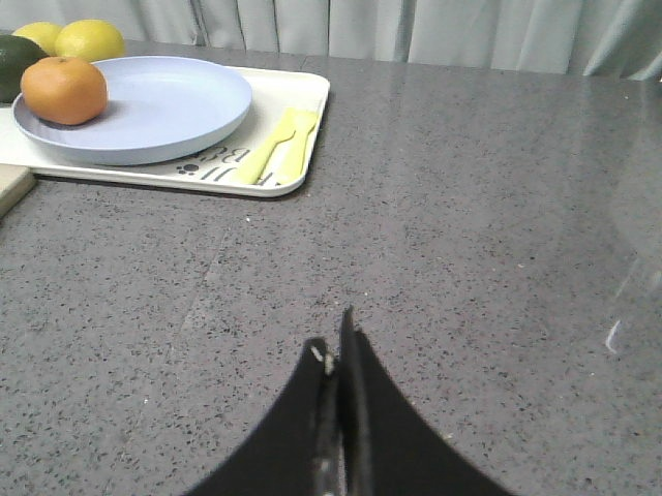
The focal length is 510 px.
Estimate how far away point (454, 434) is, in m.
0.270
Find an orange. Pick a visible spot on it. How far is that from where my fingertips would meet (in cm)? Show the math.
Where the fingertips would meet: pixel (340, 375), depth ≈ 11.7 cm
Orange: pixel (65, 92), depth ≈ 47.8 cm
Ahead = object depth - fingertip depth = 47.8 - 11.7 = 36.1 cm
Right of the fingertips ≈ -24.7 cm
Down from the fingertips ≈ -16.6 cm
Distance = √(ahead² + right² + down²) = √(36.1² + (-24.7)² + (-16.6)²) = 46.8 cm
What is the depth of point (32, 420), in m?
0.268
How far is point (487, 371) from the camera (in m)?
0.302
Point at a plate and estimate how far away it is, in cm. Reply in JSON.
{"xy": [173, 105], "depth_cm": 57.2}
